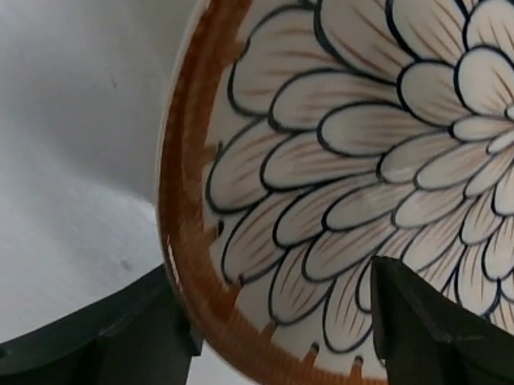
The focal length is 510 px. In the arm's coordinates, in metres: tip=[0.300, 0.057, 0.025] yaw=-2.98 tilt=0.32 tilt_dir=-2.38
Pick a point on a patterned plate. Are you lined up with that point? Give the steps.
Patterned plate: pixel (462, 85)
Where the gripper would land: (287, 265)
Error right in the image ≈ 0.048 m
Error up in the image ≈ 0.049 m
Image right, in the arm's axes = (cos(yaw), sin(yaw)) = (cos(-2.98), sin(-2.98)) = (-0.987, -0.161)
Image up, in the arm's axes = (-sin(yaw), cos(yaw)) = (0.161, -0.987)
Move = error right × image right + error up × image up = 0.048 × (-0.987, -0.161) + 0.049 × (0.161, -0.987) = (-0.039, -0.056) m
Target = tip + move = (0.300, 0.057) + (-0.039, -0.056) = (0.261, 0.001) m
Length of the move = √((-0.039)² + (-0.056)²) = 0.068 m
Lined up (within 0.02 m)? 0.068 ≥ 0.02, so no
